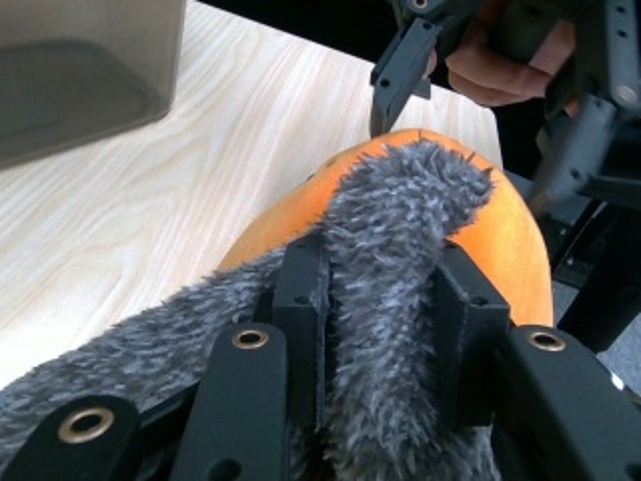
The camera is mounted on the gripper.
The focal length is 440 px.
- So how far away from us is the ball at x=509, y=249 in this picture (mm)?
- about 115 mm
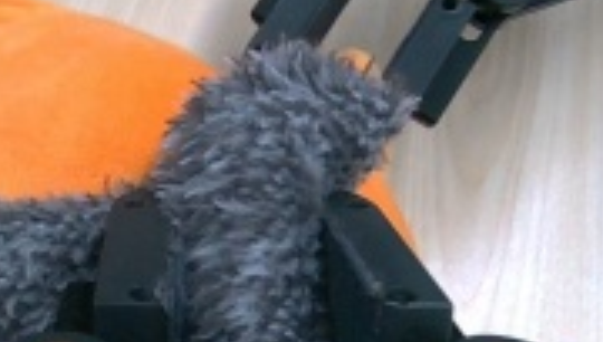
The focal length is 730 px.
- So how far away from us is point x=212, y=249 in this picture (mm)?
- about 91 mm
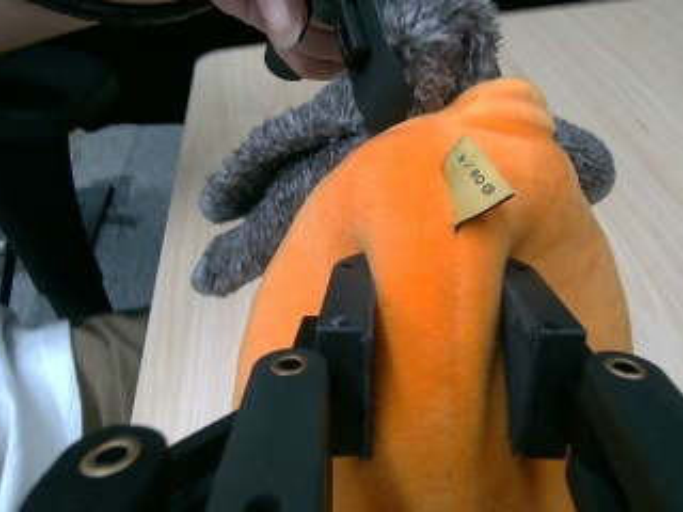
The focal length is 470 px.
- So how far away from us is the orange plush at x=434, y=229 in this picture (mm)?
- about 80 mm
